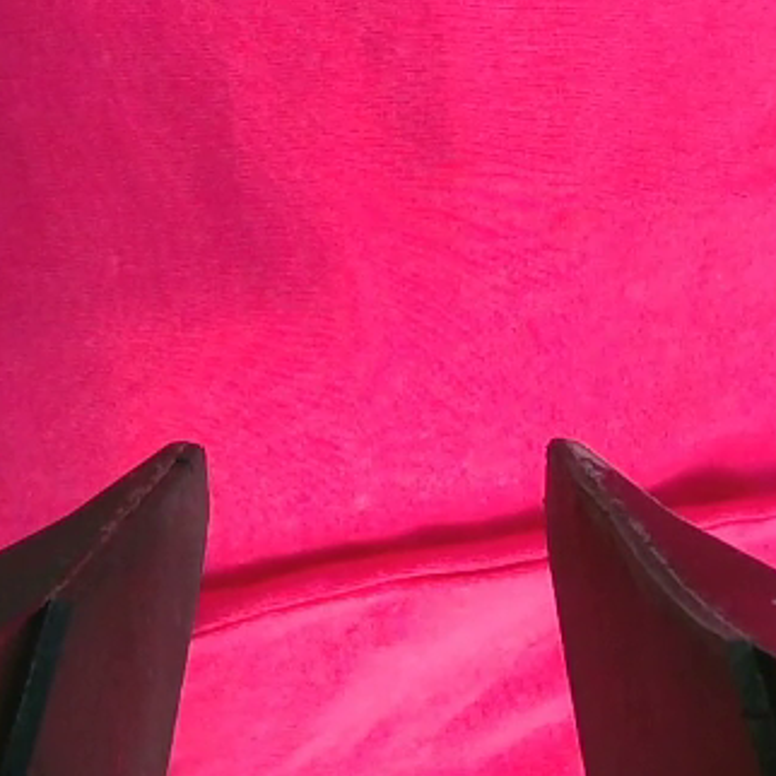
gripper advance needed to reach the cloth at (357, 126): 2.2 inches
